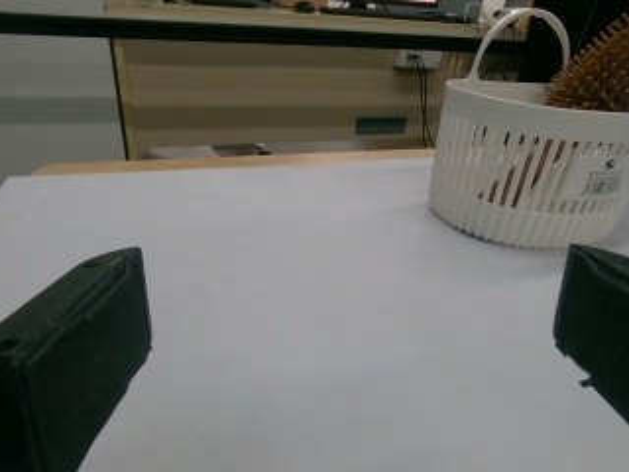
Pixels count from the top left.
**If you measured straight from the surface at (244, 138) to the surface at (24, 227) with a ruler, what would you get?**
I get 123.6 centimeters.

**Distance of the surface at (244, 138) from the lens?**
148.2 centimeters, roughly.

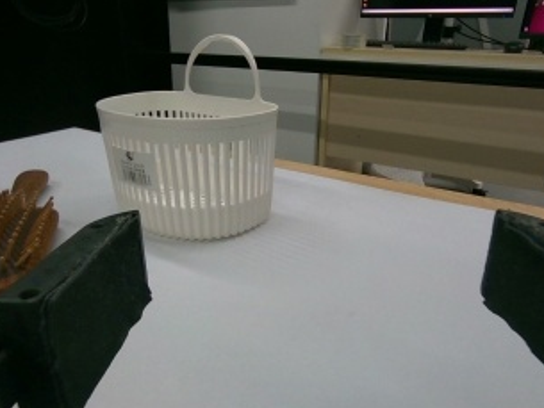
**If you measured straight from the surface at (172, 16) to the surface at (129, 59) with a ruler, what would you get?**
I get 33.0 centimeters.

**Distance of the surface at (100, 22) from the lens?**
150.9 centimeters, roughly.

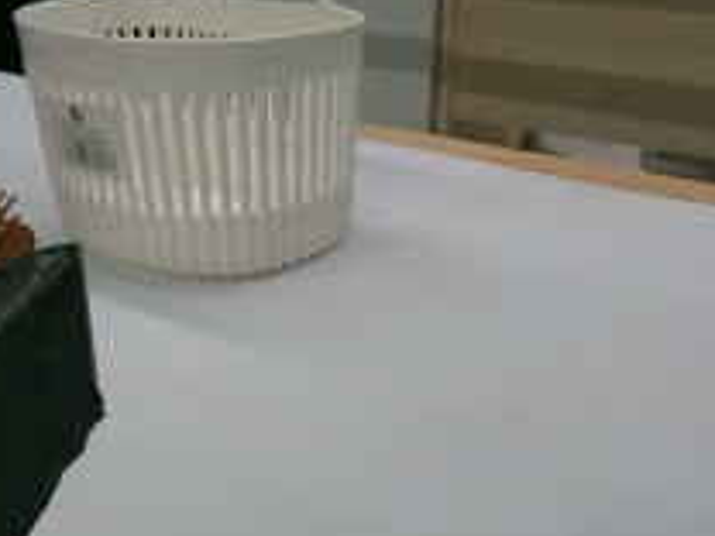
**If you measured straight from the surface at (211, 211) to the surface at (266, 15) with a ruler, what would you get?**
I get 12.1 centimeters.

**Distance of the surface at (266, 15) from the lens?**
36.0 centimeters, roughly.

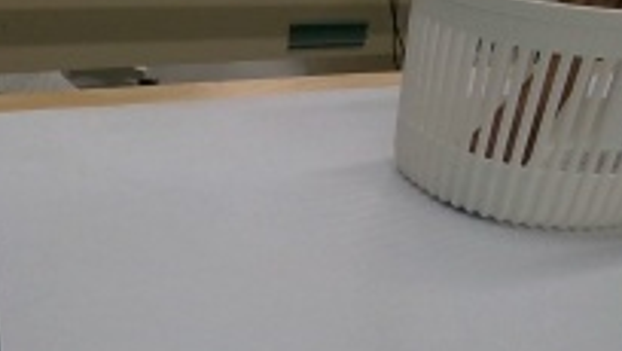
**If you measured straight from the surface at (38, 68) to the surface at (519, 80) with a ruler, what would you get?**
I get 128.8 centimeters.

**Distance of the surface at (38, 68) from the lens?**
137.6 centimeters, roughly.

